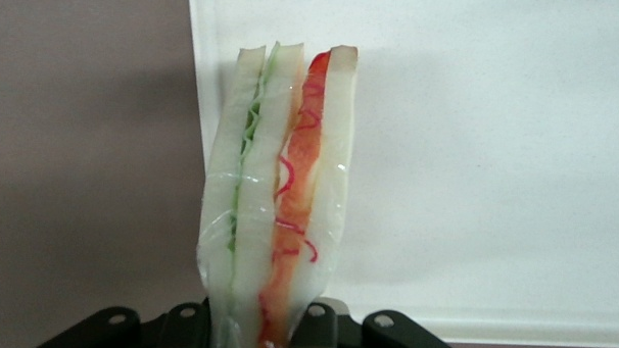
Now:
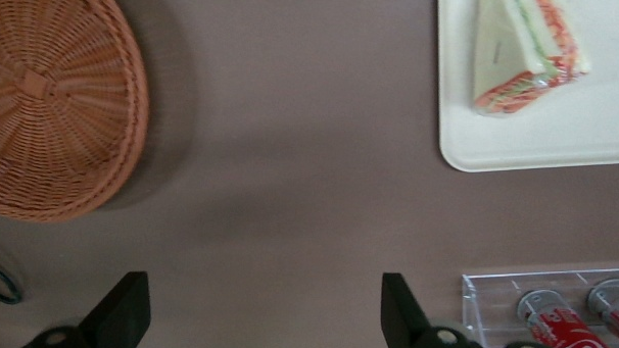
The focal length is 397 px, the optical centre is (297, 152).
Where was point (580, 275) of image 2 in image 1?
out of view
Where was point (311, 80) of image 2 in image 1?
[24, 182]
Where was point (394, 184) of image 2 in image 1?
hidden
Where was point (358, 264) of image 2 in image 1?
out of view
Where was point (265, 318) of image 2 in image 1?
out of view
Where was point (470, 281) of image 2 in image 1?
out of view
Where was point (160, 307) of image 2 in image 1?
out of view
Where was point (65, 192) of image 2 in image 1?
out of view
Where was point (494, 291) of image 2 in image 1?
out of view
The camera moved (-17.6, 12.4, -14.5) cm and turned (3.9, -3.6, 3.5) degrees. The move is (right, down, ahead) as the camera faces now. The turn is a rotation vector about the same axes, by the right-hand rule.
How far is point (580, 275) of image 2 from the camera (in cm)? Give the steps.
Match in image 1: out of view, so can't triangulate
Depth by eye ≈ 43.5 cm
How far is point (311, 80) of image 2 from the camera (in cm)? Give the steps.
Match in image 1: (24, 182)
Lens distortion: small
With the camera's turn undone = (24, 182) rotated by (-3.9, 3.6, -3.5) degrees = (60, 223)
Parallax in x = 60 − 311 = -251 px
Pixels from centre = 60 − 297 = -237 px
Depth = (focal length × move right − pixels from centre × move ahead) / parallax = (397 × (-17.6) − (-237) × (-14.5)) / (-251) = (-6987.2 − 3436.5) / (-251) = -10423.7 / (-251) = 41.5 cm
